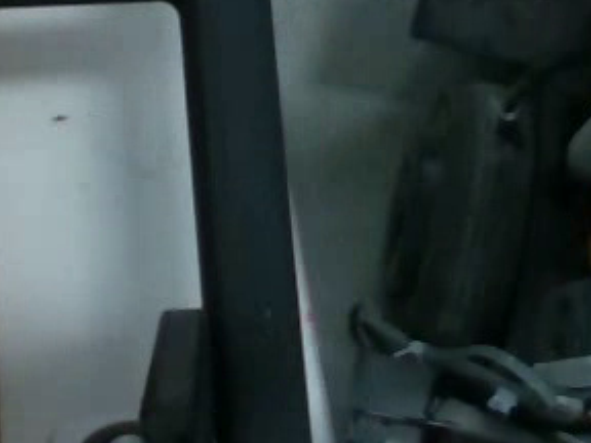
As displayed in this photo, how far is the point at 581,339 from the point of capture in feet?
1.784

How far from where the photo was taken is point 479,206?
0.627 m

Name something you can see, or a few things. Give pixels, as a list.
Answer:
- handle (228, 101)

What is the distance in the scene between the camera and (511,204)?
63.1cm

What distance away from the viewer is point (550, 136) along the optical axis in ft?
2.120

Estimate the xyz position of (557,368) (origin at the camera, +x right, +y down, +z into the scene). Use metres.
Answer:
(0.115, 0.065, 0.552)

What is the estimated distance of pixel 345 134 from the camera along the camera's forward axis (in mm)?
770

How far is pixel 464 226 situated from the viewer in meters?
0.627

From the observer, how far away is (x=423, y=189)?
2.232 ft

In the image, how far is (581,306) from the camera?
0.557 metres

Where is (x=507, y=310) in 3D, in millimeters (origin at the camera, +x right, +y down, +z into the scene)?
(107, 45, 629)
